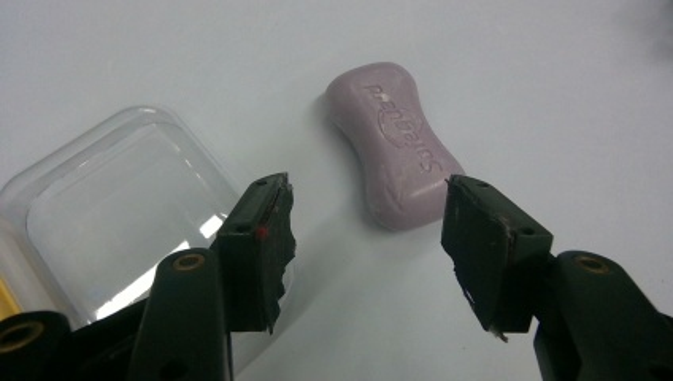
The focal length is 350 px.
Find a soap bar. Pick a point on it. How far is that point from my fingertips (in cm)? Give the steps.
Where the fingertips would meet: pixel (366, 213), depth ≈ 11.4 cm
Soap bar: pixel (397, 146), depth ≈ 16.5 cm
Ahead = object depth − fingertip depth = 16.5 − 11.4 = 5.1 cm
Right of the fingertips ≈ 2.0 cm
Down from the fingertips ≈ -2.9 cm
Straight-line distance = √(ahead² + right² + down²) = √(5.1² + 2.0² + (-2.9)²) = 6.2 cm
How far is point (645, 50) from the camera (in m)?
0.237
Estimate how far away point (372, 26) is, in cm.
23.1
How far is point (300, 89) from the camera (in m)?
0.210
